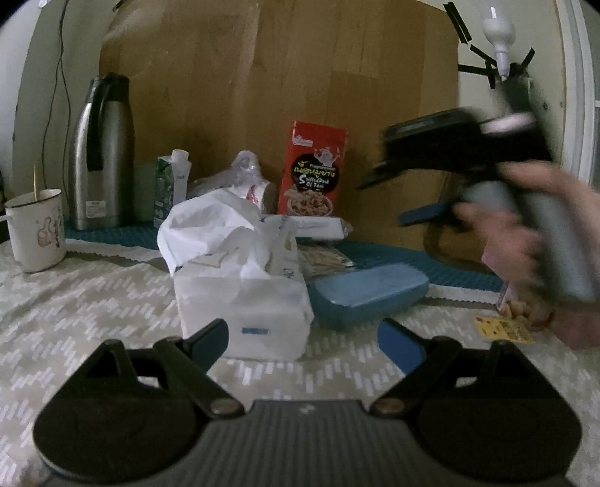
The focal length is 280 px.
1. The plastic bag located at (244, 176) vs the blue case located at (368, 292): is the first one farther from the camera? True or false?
true
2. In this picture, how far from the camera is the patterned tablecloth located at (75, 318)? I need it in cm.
approx. 16.2 centimeters
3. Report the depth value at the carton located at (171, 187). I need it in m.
approx. 0.377 meters
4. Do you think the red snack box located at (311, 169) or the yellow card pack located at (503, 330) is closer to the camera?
the yellow card pack
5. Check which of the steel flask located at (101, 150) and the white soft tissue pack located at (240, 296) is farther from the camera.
the steel flask
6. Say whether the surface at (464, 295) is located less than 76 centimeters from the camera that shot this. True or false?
true
